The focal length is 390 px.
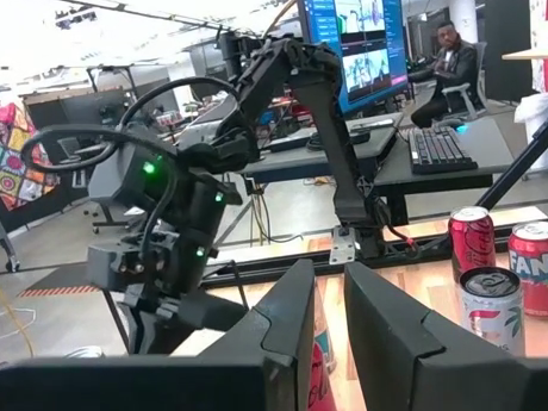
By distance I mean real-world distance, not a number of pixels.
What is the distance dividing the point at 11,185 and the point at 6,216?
416 millimetres

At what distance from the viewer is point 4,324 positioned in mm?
2847

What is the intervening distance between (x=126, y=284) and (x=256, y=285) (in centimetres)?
47.0

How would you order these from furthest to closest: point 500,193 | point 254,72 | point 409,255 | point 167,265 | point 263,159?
point 263,159
point 409,255
point 500,193
point 254,72
point 167,265

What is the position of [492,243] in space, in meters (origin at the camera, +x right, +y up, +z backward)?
(0.335, -0.058, -0.571)

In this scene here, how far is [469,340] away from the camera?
0.200ft

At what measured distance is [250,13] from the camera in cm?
477.7

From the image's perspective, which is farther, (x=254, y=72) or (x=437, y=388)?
(x=254, y=72)

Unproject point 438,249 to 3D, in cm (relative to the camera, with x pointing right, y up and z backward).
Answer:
(30.8, -8.2, -70.2)

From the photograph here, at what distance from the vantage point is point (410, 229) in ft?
2.706

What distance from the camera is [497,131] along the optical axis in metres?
1.188

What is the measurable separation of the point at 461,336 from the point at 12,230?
625.9 centimetres

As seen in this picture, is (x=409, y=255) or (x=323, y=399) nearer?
(x=323, y=399)

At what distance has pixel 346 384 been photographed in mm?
488

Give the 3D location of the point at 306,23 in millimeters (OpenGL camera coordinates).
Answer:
(79, 435, -919)

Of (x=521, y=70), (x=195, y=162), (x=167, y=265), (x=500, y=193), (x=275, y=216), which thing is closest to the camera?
(x=167, y=265)

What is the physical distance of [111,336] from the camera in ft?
7.733

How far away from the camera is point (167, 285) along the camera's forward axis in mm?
364

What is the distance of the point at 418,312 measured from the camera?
0.234ft

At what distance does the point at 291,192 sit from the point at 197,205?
3.769m

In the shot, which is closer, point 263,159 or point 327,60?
point 327,60

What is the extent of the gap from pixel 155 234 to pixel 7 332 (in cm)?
303.0

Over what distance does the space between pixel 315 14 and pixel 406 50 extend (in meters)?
0.679
